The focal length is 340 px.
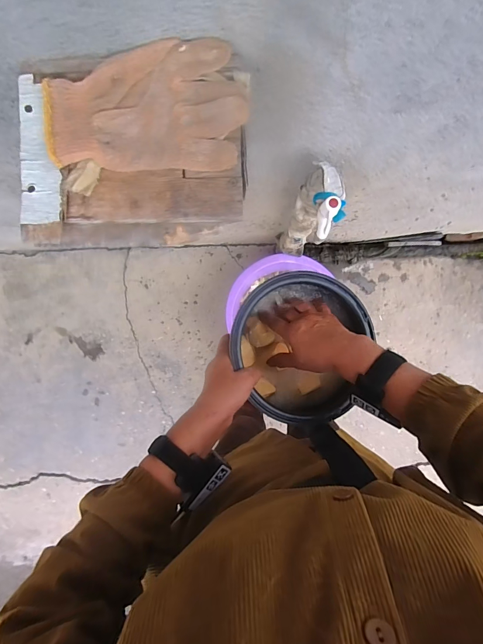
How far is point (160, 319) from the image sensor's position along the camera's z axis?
125.7 cm

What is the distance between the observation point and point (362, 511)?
242mm

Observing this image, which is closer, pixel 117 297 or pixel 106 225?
pixel 106 225

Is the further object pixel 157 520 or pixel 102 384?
pixel 102 384

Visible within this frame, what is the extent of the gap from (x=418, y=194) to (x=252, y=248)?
0.58 metres

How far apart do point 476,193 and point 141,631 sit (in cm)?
93.8

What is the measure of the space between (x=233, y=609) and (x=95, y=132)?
41.5cm

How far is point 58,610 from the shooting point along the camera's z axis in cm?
26.2

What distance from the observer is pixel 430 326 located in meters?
1.22

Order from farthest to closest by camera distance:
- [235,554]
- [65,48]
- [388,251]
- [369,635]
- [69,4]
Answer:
[388,251] > [65,48] > [69,4] > [235,554] > [369,635]

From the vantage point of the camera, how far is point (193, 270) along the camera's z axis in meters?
1.24

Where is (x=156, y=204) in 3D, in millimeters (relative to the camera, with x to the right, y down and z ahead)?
(-89, -123, 360)

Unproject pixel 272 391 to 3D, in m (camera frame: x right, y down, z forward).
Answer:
(0.048, 0.105, 0.524)

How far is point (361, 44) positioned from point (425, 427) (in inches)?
15.28

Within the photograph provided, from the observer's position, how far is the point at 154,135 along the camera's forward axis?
355 mm

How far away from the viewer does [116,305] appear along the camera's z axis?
4.103 ft

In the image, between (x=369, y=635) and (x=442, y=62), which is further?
(x=442, y=62)

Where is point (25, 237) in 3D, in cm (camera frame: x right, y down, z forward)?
(-22.3, -8.7, 35.6)

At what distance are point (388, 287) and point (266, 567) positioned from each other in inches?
45.83

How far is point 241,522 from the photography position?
25.5cm

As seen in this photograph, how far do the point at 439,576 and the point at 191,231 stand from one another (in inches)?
13.66

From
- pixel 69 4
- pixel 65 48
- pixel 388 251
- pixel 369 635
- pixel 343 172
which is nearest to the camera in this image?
pixel 369 635

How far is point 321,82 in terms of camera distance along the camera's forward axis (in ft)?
1.31
